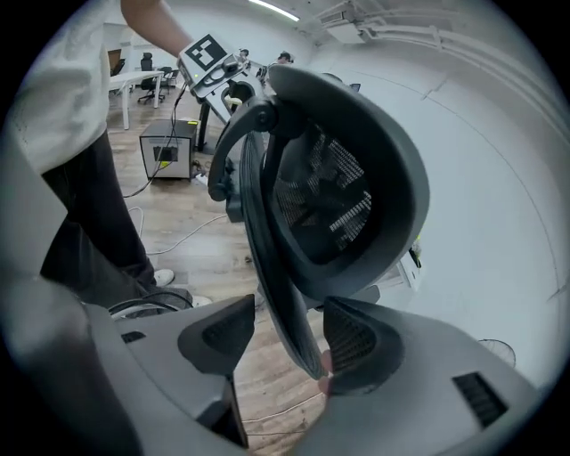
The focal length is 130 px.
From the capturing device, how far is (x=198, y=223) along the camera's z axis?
127.2cm

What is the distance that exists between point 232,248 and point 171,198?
94.0 cm

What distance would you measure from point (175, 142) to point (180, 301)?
1.43 m

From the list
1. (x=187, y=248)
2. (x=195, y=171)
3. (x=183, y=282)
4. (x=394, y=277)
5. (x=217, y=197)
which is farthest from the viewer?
(x=195, y=171)

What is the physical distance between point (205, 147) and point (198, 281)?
222.5 cm

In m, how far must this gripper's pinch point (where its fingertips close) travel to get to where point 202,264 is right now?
1.27

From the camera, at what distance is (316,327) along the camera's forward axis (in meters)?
1.30

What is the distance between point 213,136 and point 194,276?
2690 mm

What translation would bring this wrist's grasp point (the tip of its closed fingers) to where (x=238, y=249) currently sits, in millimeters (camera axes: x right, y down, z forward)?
(-504, 173, 1239)

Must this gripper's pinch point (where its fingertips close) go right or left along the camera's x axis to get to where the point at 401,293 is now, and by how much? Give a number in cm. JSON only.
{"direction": "right", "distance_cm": 133.1}

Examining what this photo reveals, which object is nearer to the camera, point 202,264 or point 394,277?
point 202,264

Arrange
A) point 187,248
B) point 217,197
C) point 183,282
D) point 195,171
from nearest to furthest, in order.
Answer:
point 217,197
point 183,282
point 187,248
point 195,171

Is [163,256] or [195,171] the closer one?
[163,256]

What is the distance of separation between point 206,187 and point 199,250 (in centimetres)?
89.3

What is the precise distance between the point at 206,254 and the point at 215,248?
0.336 feet

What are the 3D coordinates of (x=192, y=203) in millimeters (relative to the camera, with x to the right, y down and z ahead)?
(-1092, -286, 1359)

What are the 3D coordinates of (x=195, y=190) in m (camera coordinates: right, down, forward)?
(-1.149, -0.477, 1.463)

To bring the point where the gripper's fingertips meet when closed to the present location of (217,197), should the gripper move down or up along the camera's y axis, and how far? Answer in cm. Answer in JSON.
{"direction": "up", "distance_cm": 15.1}

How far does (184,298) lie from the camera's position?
74.5 centimetres

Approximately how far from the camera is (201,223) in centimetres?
129.6

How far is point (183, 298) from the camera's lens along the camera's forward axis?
0.74 m

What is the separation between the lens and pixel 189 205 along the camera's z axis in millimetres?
1323

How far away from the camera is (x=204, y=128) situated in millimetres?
1594

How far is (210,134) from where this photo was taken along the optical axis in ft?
7.25

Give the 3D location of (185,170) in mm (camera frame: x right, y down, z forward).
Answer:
(-1198, -680, 1296)

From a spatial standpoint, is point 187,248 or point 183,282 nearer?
point 183,282

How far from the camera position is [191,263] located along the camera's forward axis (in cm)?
103.7
